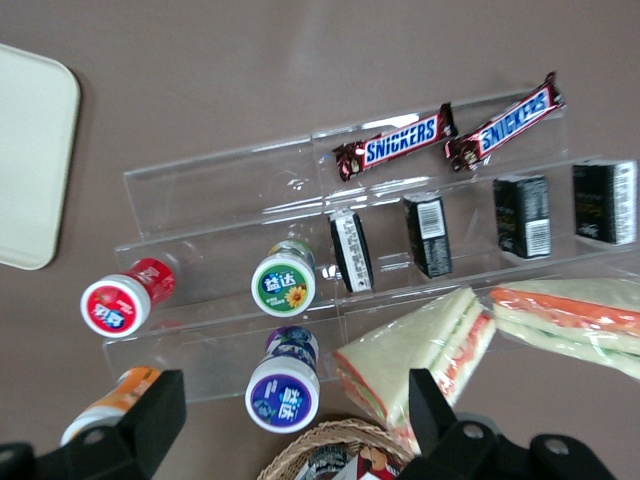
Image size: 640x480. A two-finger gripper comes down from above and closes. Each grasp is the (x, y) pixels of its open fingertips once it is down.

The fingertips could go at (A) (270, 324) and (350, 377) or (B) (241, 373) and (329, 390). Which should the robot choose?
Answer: B

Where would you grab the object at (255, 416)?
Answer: [[240, 370], [331, 389]]

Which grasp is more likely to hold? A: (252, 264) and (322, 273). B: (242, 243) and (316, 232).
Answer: A

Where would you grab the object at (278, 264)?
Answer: [[249, 262], [324, 293]]

